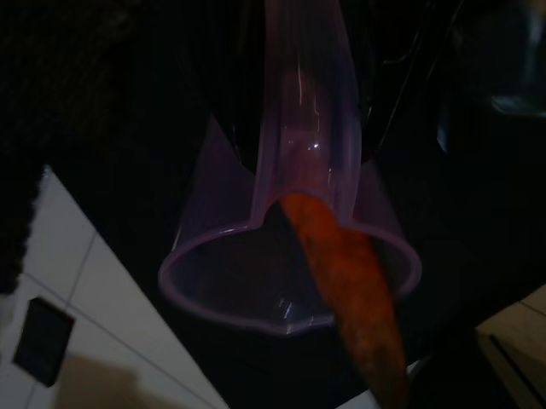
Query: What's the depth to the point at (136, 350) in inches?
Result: 35.0 inches.
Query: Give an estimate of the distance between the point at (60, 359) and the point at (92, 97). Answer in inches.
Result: 28.7 inches.
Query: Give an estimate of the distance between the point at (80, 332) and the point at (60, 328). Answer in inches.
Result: 2.0 inches.
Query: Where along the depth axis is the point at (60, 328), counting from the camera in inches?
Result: 36.2 inches.
